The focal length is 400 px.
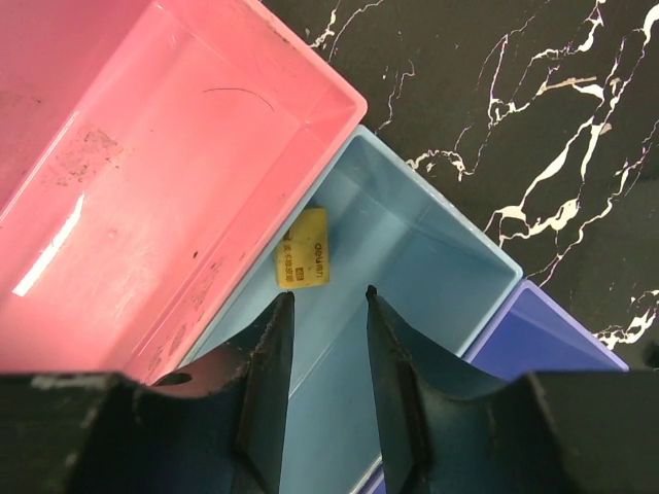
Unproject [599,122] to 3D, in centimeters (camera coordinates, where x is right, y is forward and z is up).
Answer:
(14.1, 21.2, 6.8)

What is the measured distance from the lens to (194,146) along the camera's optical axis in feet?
0.507

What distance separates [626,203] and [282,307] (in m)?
0.216

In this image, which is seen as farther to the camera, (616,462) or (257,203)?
(257,203)

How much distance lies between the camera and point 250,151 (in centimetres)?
16.0

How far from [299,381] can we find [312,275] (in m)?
0.059

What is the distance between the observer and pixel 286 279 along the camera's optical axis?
16.6 cm

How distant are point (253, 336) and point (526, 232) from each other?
0.558ft

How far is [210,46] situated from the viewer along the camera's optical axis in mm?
147

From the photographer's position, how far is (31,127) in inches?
4.84

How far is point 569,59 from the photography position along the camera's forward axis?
197 mm

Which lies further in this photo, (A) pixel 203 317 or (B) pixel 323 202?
(B) pixel 323 202

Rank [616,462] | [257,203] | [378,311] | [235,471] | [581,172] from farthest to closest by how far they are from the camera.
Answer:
[581,172] → [257,203] → [378,311] → [235,471] → [616,462]

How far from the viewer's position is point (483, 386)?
0.224ft

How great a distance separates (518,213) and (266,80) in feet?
0.475

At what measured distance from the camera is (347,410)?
0.542 ft

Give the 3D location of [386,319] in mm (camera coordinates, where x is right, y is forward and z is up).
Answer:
(15, 115, -19)

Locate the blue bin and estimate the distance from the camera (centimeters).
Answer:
(412, 268), 18.5 centimeters
